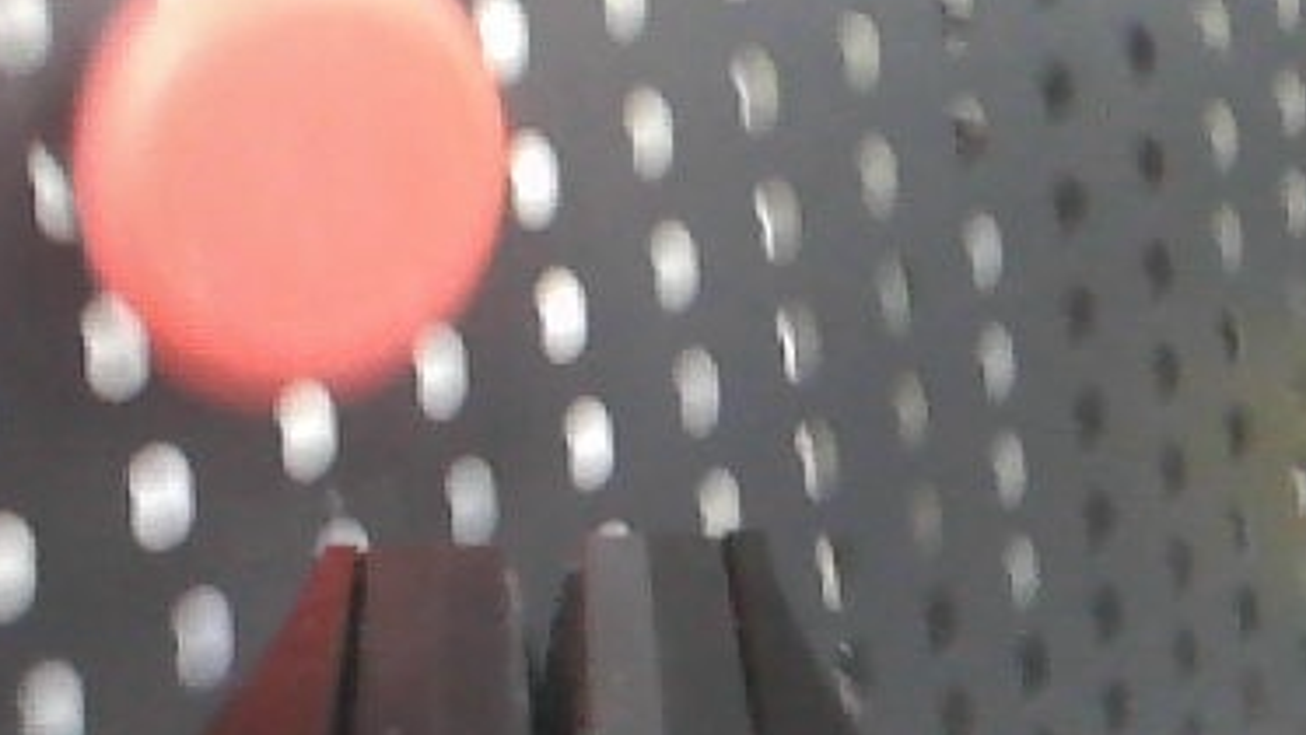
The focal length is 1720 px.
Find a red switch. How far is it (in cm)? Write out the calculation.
Pixel: (292, 134)
Edges: (75, 187), (501, 126)
Size in the image = √((501 - 75)² + (187 - 126)²) = 430 px
Actual size ≈ 3.7 cm
Depth = focal length · actual size / size in the image = 1720 · 3.7 / 430 = 14.8 cm
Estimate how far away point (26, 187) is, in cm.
16.0
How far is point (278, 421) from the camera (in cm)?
17.6
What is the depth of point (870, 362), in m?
0.217
